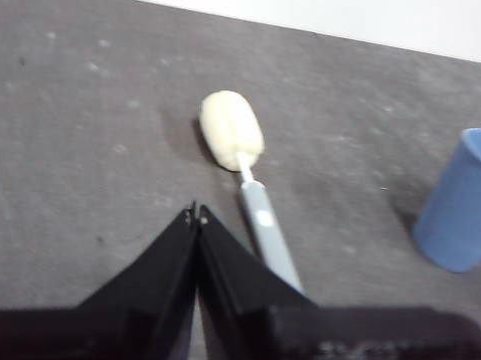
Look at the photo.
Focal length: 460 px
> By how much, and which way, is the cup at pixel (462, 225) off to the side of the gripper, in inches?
right 8.5
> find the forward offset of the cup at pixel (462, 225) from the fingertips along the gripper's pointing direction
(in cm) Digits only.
20.7
